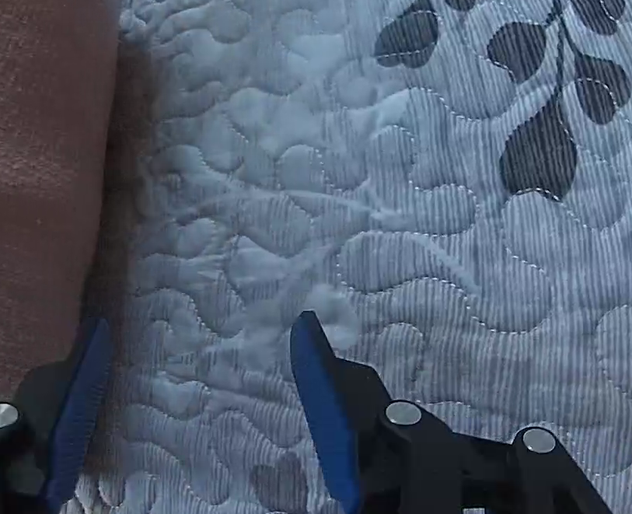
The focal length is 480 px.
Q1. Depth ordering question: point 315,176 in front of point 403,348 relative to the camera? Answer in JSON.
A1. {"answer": false}

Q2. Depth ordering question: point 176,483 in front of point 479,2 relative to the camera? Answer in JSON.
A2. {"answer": false}

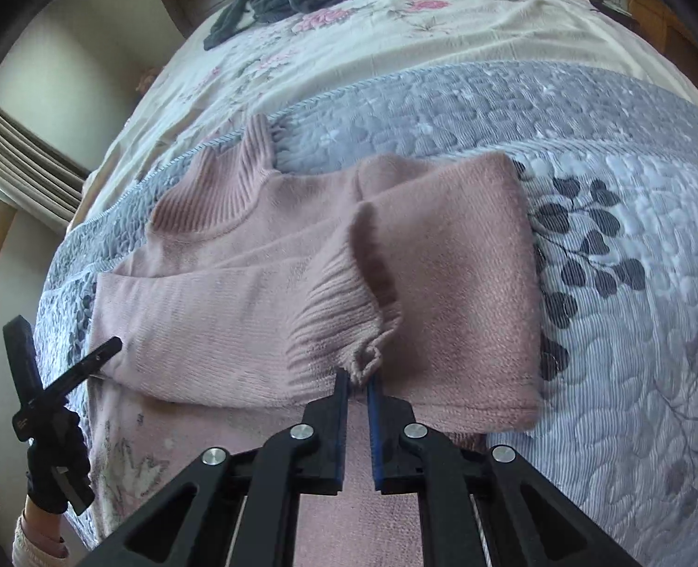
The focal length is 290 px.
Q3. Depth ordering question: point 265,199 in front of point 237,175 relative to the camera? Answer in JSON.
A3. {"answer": true}

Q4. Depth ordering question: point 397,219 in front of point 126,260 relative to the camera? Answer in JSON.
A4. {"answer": true}

